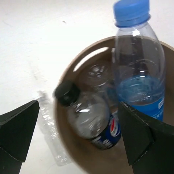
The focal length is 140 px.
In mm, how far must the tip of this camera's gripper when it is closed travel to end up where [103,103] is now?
58

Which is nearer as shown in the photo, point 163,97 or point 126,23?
point 126,23

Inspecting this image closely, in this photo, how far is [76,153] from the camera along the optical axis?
189 millimetres

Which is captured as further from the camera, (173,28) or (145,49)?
(173,28)

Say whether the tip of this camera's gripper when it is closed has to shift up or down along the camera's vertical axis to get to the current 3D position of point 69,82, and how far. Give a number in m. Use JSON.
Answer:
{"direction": "up", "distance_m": 0.024}

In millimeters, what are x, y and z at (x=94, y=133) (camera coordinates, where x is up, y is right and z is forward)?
(-60, 10, 184)

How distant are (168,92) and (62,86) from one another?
16.8 centimetres

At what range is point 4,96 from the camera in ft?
1.451

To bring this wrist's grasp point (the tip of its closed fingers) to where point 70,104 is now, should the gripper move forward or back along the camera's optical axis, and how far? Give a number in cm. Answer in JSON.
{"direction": "forward", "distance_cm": 2.8}

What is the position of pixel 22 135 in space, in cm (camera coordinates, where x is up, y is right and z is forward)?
(-3.8, -5.1, 11.1)

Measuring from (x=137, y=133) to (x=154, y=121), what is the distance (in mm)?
14

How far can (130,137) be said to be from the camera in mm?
110

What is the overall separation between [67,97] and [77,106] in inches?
0.74

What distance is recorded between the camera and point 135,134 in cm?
10.0

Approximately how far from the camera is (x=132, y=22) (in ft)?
0.444

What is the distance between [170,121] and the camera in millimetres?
230

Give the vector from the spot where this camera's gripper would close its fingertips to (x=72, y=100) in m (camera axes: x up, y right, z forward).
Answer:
(0.002, -0.008, 0.025)

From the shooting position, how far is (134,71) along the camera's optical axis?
0.162m

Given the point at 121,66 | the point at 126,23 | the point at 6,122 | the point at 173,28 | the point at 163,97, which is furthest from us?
the point at 173,28

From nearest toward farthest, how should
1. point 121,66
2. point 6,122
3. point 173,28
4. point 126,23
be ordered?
point 6,122 → point 126,23 → point 121,66 → point 173,28

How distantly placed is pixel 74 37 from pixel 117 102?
30.0 cm

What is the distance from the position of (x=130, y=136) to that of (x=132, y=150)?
10mm

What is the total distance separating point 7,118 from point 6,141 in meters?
0.015

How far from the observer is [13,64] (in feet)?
1.465

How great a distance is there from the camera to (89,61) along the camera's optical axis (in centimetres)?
21.9

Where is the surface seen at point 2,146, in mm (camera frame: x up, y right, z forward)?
(-36, -51, 83)

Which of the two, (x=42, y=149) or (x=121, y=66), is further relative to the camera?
(x=42, y=149)
